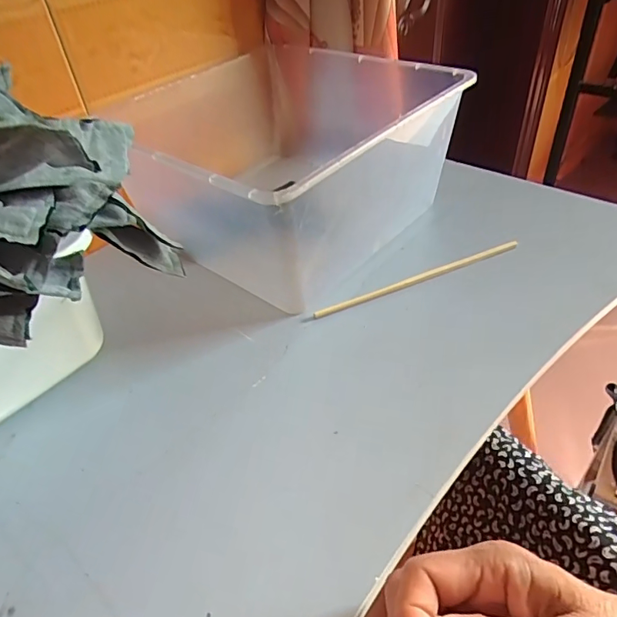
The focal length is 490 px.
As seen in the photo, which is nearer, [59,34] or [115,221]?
[115,221]

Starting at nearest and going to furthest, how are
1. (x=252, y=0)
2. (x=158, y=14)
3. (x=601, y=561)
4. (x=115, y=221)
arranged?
(x=115, y=221), (x=601, y=561), (x=158, y=14), (x=252, y=0)

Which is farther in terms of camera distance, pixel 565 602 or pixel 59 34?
pixel 59 34

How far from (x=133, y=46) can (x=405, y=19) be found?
81.4 centimetres

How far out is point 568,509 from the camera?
0.49m

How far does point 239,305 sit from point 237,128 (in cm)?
27.3

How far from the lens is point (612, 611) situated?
0.721 ft

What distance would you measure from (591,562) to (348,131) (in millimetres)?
548

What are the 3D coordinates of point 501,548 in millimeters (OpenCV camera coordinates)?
(92, 114, 234)

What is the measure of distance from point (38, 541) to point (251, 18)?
585mm

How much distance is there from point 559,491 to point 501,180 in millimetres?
359

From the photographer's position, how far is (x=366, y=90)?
595 millimetres

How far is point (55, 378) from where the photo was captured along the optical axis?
0.40m

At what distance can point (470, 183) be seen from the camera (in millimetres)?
594

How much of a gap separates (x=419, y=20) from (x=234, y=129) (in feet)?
2.57

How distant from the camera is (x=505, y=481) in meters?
0.54

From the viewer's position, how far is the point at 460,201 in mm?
575

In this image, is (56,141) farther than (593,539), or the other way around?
(593,539)

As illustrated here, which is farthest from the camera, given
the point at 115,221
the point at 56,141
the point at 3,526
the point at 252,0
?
the point at 252,0

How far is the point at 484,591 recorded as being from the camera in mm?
228

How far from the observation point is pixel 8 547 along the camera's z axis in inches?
12.21

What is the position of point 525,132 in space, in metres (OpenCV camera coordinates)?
(0.655, -0.532, 1.482)

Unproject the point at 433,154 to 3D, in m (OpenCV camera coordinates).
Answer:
(0.132, -0.163, 0.518)
